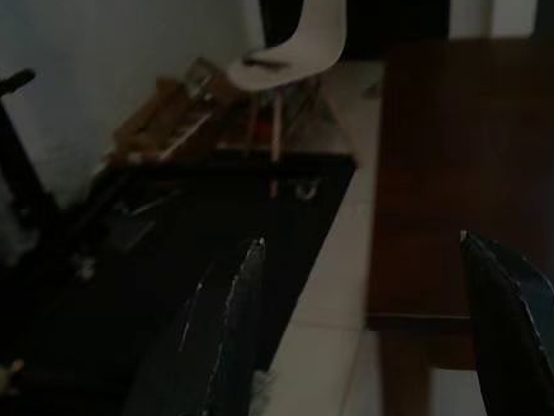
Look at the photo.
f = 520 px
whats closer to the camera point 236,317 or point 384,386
point 236,317

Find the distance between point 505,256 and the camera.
9.1 cm

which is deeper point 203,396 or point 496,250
point 496,250

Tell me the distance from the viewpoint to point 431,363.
33.8 cm

